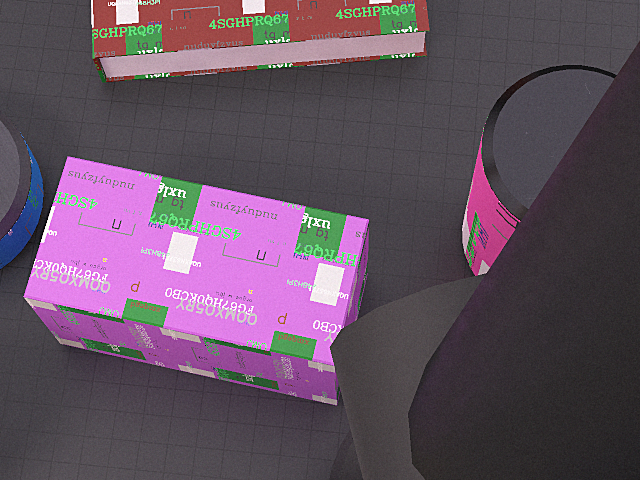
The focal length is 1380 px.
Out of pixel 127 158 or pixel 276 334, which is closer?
pixel 276 334

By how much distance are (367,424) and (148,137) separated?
26.7 centimetres

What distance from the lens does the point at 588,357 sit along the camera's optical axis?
0.268 m

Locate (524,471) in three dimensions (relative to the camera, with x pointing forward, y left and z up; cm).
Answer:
(34.3, -5.1, -5.8)

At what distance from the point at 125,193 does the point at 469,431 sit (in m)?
0.255

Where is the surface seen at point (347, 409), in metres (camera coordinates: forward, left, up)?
(0.454, -0.009, -0.056)

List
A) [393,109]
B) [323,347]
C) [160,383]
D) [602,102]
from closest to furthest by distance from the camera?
1. [602,102]
2. [323,347]
3. [160,383]
4. [393,109]

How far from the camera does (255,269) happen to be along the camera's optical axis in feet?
1.827

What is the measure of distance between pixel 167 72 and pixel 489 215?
196mm

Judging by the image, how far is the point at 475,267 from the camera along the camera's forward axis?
0.619 meters

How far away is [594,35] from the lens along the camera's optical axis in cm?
67.1

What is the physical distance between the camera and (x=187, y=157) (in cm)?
65.5

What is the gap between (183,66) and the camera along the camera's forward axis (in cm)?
66.4

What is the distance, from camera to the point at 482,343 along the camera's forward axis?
1.066 feet

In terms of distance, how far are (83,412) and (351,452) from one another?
0.127 meters

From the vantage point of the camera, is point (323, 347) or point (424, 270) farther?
point (424, 270)

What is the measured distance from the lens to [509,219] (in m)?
0.536
